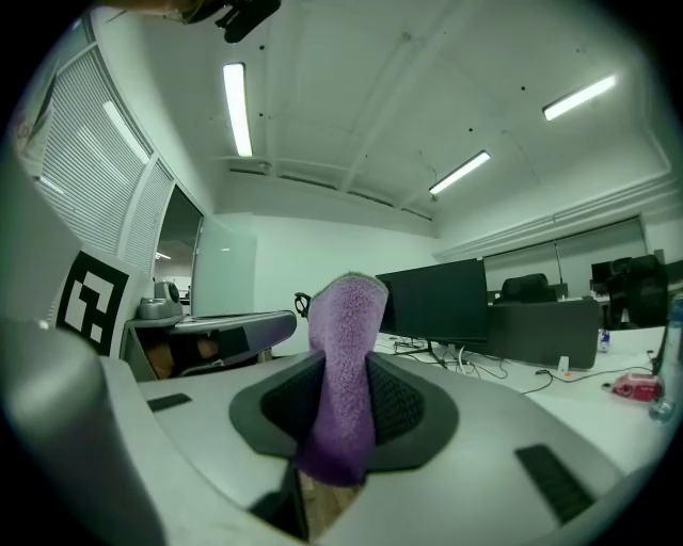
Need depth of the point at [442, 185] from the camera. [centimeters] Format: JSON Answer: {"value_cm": 228.2}
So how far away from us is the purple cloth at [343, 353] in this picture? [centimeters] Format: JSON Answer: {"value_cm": 9.6}
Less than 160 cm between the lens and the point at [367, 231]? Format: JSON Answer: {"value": false}
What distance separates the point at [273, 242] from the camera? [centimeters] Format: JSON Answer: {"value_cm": 261.8}
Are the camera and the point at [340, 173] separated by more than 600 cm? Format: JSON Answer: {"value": false}
